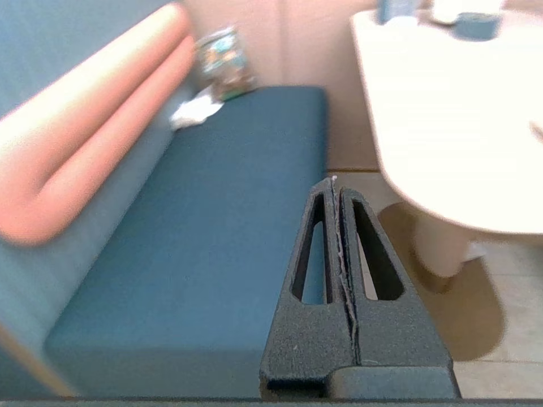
Find the real distance, not the image one, between the dark blue bench seat at (209,226) and the point at (456,328).
[1] 810 millimeters [2] 1150 millimeters
Answer: 1
Which is nearer to the camera, would you say: the point at (456,328) or the dark blue bench seat at (209,226)?
[1] the point at (456,328) [2] the dark blue bench seat at (209,226)
Answer: 2
Can you tell how far the point at (399,63) is from the camera?
[1] 404 millimeters [2] 850 millimeters
Answer: 2
What's the depth to the point at (197,221)?
[1] 421 millimeters [2] 1246 millimeters [3] 868 millimeters [4] 605 millimeters
Answer: 3
Say how far the point at (145,254) is from the point at (395,108).
[1] 332 millimeters [2] 590 millimeters
Answer: 2
